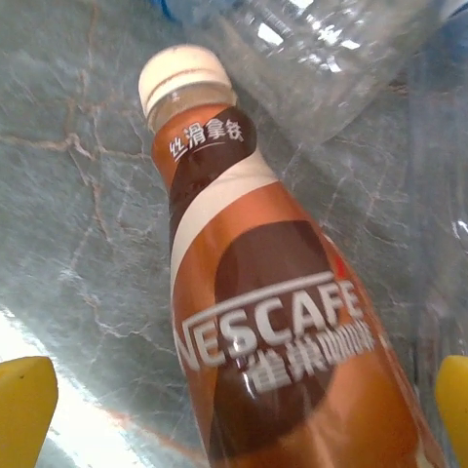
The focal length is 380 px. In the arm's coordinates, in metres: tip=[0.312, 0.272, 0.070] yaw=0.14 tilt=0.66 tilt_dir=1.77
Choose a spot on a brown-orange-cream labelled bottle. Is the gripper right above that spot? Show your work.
Brown-orange-cream labelled bottle: pixel (297, 384)
Where the gripper would land: (246, 374)
Error right in the image ≈ 0.011 m
Error up in the image ≈ 0.000 m
Image right, in the arm's axes = (cos(yaw), sin(yaw)) = (cos(0.14), sin(0.14)) = (0.990, 0.140)
Image up, in the arm's axes = (-sin(yaw), cos(yaw)) = (-0.140, 0.990)
Move = error right * image right + error up * image up = 0.011 * (0.990, 0.140) + 0.000 * (-0.140, 0.990) = (0.011, 0.002) m
Target = tip + move = (0.312, 0.272) + (0.011, 0.002) = (0.323, 0.274) m
Length of the move = sqrt(0.011^2 + 0.002^2) = 0.011 m
Lined up (within 0.02 m)? 0.011 < 0.02, so yes
